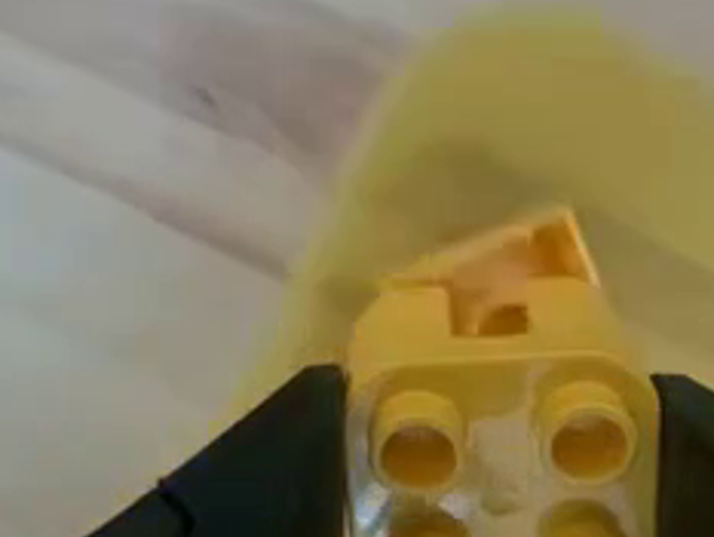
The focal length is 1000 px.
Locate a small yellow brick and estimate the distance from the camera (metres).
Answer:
(479, 437), 0.100 metres

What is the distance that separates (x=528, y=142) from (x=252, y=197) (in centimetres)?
5.0

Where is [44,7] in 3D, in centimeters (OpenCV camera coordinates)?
(-5.2, -4.4, 16.9)

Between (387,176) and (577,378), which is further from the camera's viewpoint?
(387,176)

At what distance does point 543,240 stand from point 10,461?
96mm

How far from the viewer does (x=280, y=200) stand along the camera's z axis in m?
0.174

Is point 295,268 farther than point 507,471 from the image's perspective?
Yes

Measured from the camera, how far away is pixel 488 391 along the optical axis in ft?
0.325

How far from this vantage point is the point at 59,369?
17.2cm

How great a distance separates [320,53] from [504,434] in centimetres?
9.4

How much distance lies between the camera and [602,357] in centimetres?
9.7

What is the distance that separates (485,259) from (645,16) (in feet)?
0.208

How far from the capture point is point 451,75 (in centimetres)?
17.6

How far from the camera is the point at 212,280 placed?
0.569ft

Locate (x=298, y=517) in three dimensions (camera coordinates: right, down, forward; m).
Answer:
(-0.004, 0.019, 0.077)

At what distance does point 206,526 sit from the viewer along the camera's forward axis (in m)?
0.071

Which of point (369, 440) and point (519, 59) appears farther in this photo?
point (519, 59)

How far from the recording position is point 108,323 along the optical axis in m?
0.172
